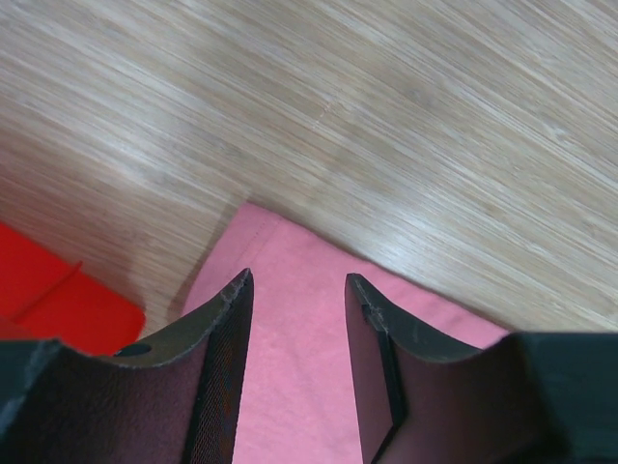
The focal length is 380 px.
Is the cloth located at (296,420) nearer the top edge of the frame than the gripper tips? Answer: no
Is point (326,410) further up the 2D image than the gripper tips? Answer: no
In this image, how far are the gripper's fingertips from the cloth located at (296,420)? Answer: 13.2 cm
